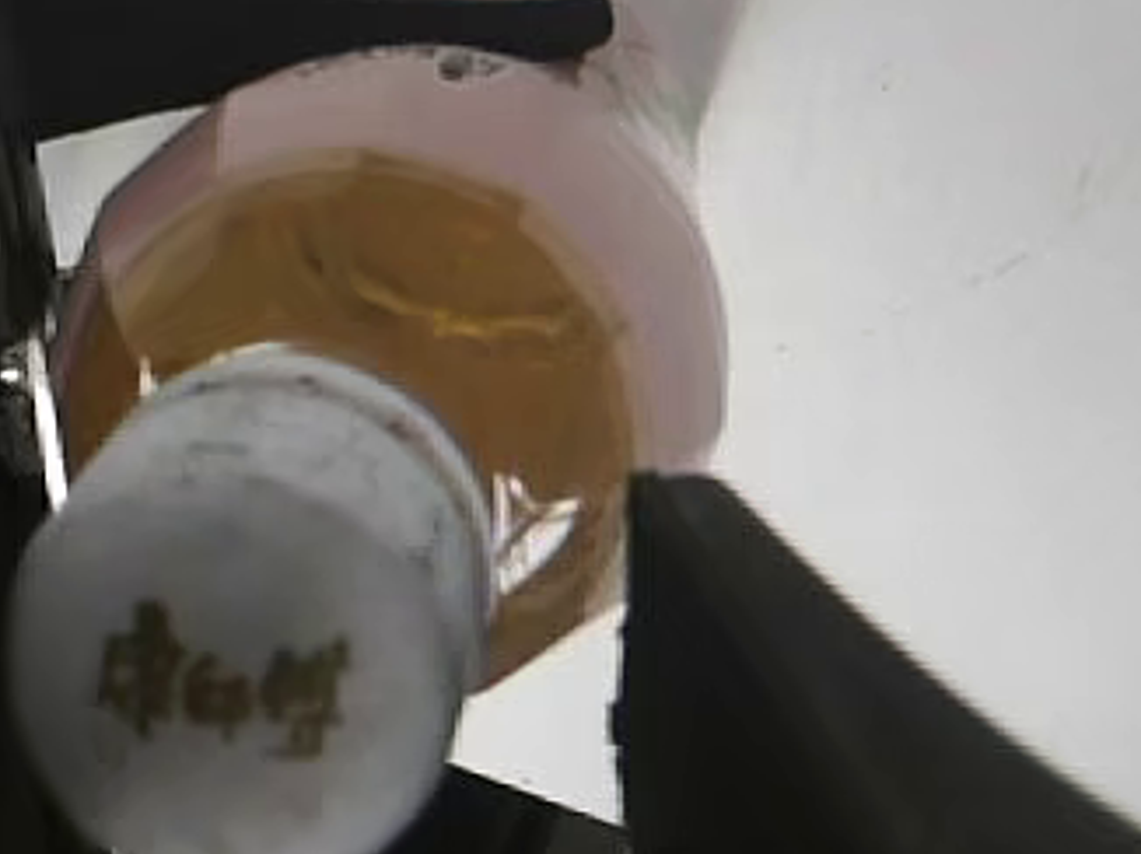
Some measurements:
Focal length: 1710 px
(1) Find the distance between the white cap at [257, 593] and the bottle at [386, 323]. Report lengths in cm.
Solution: approximately 4.0 cm
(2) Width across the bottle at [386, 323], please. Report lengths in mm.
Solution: approximately 50 mm
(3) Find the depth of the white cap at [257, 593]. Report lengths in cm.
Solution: approximately 9.4 cm
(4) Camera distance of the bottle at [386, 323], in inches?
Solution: approximately 5.2 in
